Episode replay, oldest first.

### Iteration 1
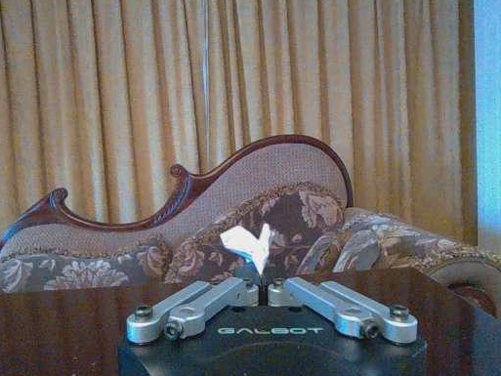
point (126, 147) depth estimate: 224cm

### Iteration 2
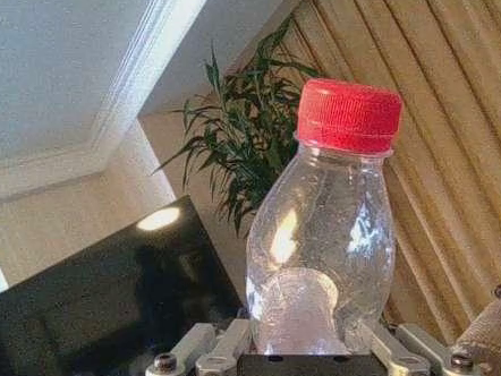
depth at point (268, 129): 211cm
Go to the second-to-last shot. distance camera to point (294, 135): 183cm
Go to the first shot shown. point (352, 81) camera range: 234cm
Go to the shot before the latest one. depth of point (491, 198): 192cm
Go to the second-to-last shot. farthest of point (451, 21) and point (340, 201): point (451, 21)
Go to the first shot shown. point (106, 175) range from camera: 227cm
